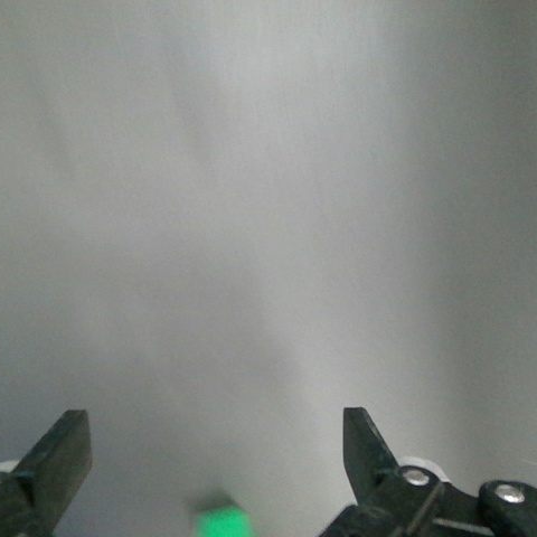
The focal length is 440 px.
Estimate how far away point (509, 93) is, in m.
0.295
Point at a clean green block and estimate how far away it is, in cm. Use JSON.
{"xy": [227, 520], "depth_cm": 36.7}
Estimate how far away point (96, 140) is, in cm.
30.9
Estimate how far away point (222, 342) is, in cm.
33.8
